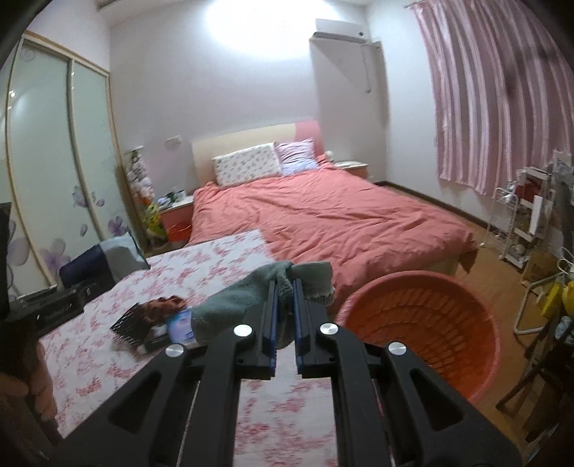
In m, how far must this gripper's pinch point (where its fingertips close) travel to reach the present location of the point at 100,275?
0.19

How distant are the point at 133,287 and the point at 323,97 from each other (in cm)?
277.5

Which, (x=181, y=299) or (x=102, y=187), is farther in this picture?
(x=102, y=187)

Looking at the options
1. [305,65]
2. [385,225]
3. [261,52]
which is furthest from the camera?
[305,65]

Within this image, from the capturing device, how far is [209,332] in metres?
0.11

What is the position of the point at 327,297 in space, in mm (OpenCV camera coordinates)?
(22, 33, 113)

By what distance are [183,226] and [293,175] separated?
48.34 inches

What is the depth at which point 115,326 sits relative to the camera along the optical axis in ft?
0.87

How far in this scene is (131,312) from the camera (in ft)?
0.90

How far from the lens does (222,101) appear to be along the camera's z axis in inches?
80.41

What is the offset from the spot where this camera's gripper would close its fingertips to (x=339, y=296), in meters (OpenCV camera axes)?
(0.182, 0.174, 0.587)

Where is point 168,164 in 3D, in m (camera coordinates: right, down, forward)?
(-1.315, -0.785, 2.128)

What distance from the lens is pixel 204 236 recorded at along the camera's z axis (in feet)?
4.08

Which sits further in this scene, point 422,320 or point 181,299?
point 422,320

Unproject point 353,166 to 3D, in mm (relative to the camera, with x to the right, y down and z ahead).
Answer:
(789, -802, 2418)

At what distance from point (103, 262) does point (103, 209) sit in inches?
77.28

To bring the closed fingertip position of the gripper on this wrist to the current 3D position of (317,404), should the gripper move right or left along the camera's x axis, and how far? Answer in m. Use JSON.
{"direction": "right", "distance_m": 0.033}

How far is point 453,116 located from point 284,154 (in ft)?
6.46

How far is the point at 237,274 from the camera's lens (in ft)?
1.39

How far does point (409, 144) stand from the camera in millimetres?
2430

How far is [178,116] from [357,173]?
2166 mm

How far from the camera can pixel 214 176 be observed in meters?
2.24

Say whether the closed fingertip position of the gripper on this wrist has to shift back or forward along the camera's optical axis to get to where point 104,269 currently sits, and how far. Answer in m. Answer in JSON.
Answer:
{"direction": "forward", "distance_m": 0.037}

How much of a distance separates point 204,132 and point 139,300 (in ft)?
7.36

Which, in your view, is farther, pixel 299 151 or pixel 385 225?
pixel 299 151

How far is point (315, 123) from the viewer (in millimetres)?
2388

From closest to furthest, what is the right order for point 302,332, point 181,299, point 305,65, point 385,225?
1. point 302,332
2. point 181,299
3. point 385,225
4. point 305,65
